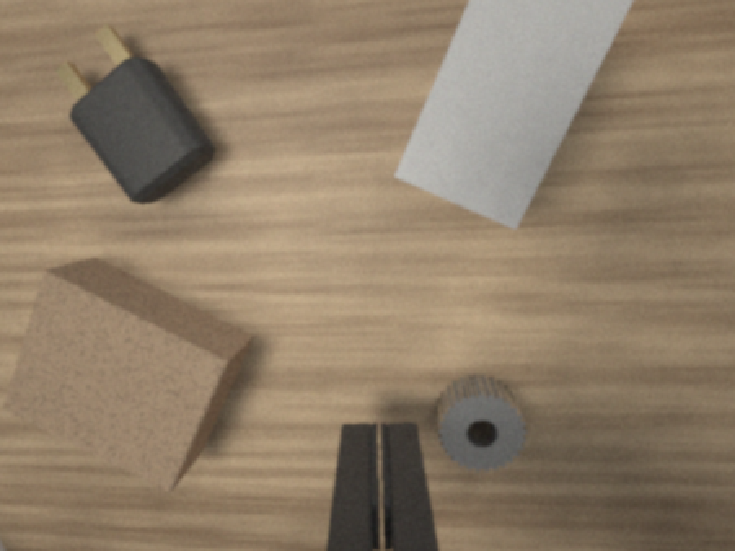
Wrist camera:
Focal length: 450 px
How much distance lies between the block located at (x=510, y=92) and the charger located at (x=137, y=123), point to point? Answer in a sentence. I'd say 13.2 centimeters.
does the block located at (x=510, y=92) sit closer to the lens than the charger located at (x=137, y=123) does
Reply YES or NO. YES
Check whether the distance from the camera to point (x=721, y=4) exceeds 37 centimeters. Reply YES or NO. NO
For the log: distance between the gear located at (x=481, y=436) and the box located at (x=124, y=369)? Tell me briefly. About 14.7 centimeters.
distance from camera to the box located at (x=124, y=369)? Tell me briefly. 17.7 centimeters from the camera.
How far does the camera sit from the gear located at (x=481, y=436)? Answer in a sentence. It's about 18.7 centimeters away.
